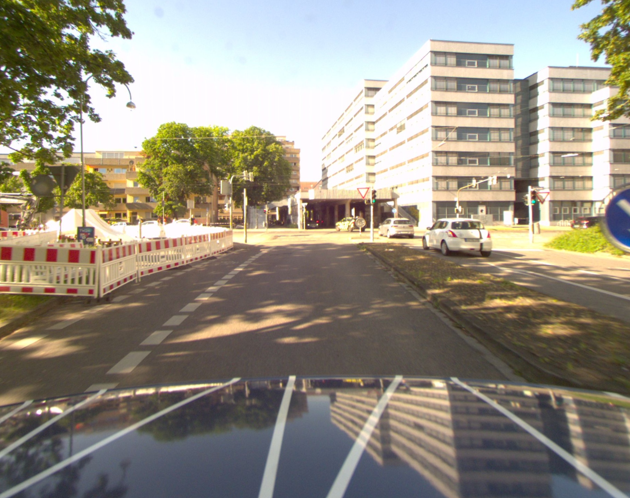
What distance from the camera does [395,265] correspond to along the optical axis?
9942mm

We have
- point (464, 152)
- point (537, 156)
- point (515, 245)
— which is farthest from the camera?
point (537, 156)

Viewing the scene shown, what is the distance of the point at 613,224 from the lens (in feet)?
10.1

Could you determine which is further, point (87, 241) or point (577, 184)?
point (577, 184)

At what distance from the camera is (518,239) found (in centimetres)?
2341

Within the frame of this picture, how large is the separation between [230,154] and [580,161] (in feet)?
201

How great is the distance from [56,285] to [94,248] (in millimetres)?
7134

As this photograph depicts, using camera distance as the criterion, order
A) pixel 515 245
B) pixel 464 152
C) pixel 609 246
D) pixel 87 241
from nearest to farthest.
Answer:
1. pixel 609 246
2. pixel 87 241
3. pixel 515 245
4. pixel 464 152

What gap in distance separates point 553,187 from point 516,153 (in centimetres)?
738

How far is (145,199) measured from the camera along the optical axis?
5397 cm

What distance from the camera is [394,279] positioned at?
8420 millimetres

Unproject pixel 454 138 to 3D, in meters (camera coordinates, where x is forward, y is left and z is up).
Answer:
(47.93, -20.87, 16.85)

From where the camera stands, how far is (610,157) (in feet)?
162

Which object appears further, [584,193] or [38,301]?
[584,193]

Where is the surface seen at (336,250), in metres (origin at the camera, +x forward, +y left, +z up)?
(16.21, -0.98, -0.01)

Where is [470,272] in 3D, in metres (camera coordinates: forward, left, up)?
(9.82, -4.54, -0.63)

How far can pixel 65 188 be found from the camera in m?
7.30

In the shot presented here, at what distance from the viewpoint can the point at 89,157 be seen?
58.5 meters

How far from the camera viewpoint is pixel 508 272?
33.1 feet

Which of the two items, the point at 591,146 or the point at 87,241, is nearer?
the point at 87,241

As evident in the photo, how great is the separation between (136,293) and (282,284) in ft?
11.4

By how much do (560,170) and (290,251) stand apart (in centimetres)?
5377

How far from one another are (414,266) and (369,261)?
2.50 meters
